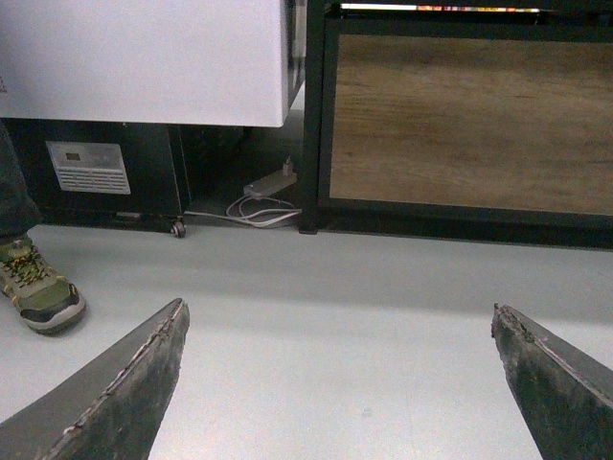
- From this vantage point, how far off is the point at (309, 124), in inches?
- Estimated at 35.9 inches.
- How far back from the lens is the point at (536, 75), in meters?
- Maybe 0.814 meters.
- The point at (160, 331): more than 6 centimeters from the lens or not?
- Yes.
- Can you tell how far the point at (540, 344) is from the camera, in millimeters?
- 82 millimeters.
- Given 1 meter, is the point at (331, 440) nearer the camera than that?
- Yes.
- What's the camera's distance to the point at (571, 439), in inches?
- Maybe 2.9 inches.
